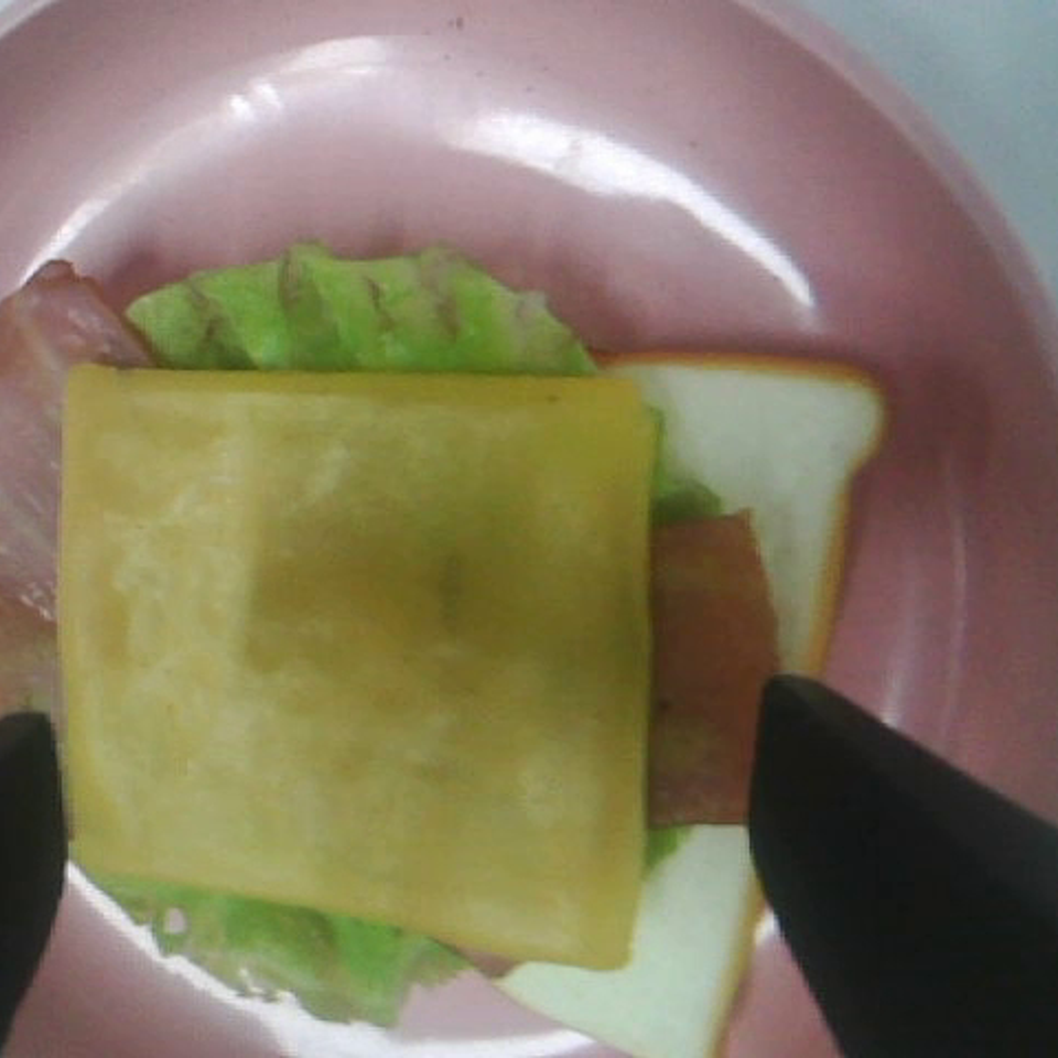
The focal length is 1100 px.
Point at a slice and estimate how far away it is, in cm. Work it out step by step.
Position in the image: (358, 616)
Opposite edges: (62, 658), (646, 674)
Apparent span = √((646 − 62)² + (674 − 658)²) = 584 px
Actual span ≈ 8.1 cm
Depth = focal length × actual span / apparent span = 1100 × 8.1 / 584 = 15.3 cm
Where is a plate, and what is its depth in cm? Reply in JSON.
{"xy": [697, 170], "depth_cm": 16.3}
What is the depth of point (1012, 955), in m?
0.075
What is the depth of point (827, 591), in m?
0.153
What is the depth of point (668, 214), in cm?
16.7
